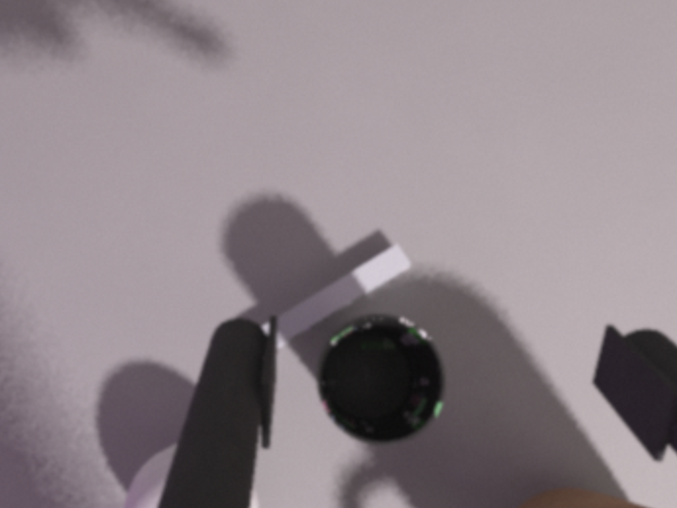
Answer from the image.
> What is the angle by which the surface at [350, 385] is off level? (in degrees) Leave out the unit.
0
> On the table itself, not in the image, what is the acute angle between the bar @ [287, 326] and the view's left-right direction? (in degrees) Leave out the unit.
32
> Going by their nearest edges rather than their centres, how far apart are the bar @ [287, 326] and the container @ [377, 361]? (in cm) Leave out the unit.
1.2
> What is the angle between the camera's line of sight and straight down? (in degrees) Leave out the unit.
12
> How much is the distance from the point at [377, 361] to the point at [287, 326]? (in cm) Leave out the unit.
4.7
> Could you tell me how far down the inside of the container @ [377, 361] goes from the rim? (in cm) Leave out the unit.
7.0
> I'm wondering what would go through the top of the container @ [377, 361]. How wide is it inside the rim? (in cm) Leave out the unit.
4.4
